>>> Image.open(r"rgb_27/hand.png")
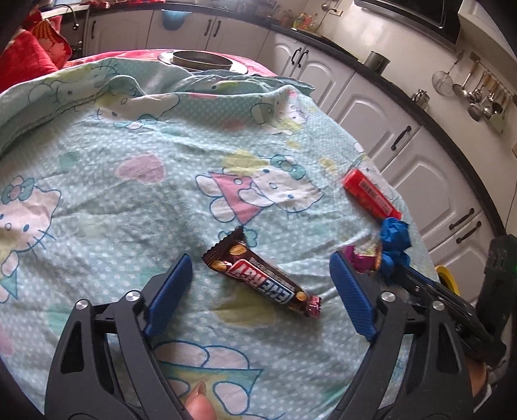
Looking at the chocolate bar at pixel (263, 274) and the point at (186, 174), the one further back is the point at (186, 174).
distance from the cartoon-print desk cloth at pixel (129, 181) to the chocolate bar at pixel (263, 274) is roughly 4.5 in
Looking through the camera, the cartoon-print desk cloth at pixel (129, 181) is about 4.9 in away.
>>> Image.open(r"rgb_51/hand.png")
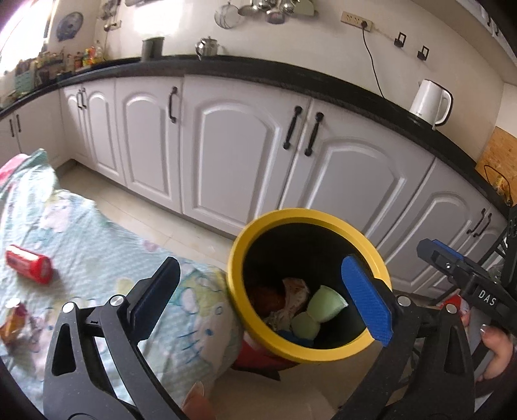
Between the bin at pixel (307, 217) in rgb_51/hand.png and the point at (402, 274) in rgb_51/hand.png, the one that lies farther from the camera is the point at (402, 274) in rgb_51/hand.png.
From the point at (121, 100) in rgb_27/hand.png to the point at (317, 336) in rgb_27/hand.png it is 11.6 in.
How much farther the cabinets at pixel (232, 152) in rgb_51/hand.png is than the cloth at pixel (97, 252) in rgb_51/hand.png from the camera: 17.5 in.
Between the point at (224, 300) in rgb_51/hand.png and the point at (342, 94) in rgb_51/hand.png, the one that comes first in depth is the point at (224, 300) in rgb_51/hand.png.
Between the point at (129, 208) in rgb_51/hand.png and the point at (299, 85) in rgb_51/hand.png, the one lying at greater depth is the point at (129, 208) in rgb_51/hand.png.
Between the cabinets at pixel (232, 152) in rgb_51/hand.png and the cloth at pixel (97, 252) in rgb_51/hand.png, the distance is 20.0 in.
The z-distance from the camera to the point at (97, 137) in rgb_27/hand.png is 5.1 in.
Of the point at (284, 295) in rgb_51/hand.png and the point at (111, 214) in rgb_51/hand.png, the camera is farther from the point at (111, 214) in rgb_51/hand.png.
